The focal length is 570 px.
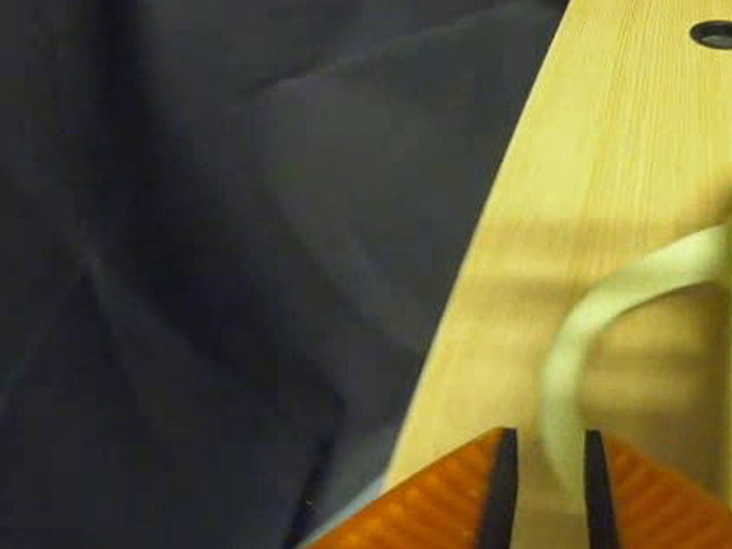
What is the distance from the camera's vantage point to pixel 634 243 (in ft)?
0.66

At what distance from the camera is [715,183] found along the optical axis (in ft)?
0.68

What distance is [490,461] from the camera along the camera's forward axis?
12.9 cm

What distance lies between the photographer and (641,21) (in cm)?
31.8

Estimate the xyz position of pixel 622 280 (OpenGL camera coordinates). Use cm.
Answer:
(9.5, -0.4, -19.4)

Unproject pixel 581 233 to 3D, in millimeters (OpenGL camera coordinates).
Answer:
(86, 18, -214)

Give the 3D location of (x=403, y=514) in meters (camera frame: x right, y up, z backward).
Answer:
(0.004, -0.058, -0.112)

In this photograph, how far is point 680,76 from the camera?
26.2 cm

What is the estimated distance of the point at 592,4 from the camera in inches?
14.01

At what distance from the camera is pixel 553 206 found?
22.7cm

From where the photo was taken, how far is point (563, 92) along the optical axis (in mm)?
285

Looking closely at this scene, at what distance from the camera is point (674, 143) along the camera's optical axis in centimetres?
22.9
